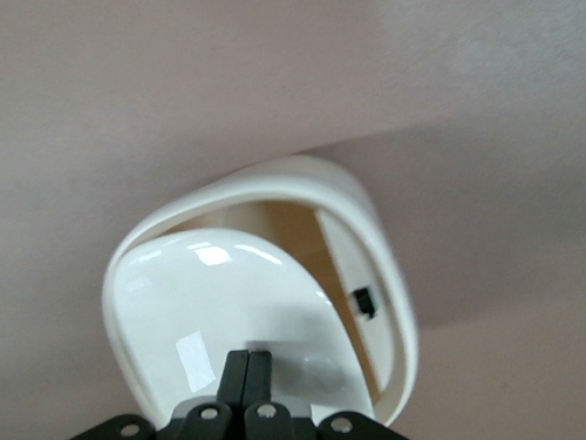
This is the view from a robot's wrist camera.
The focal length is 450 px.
Is pixel column 16, row 406 nearer to the camera than the glossy flip lid located at column 200, row 296, or the other way round? Return JSON. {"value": "glossy flip lid located at column 200, row 296"}
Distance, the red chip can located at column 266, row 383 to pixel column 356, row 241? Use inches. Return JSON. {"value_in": null}
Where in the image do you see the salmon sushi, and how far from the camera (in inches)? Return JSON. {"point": null, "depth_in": null}
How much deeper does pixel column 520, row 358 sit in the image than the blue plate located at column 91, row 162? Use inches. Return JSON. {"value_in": null}
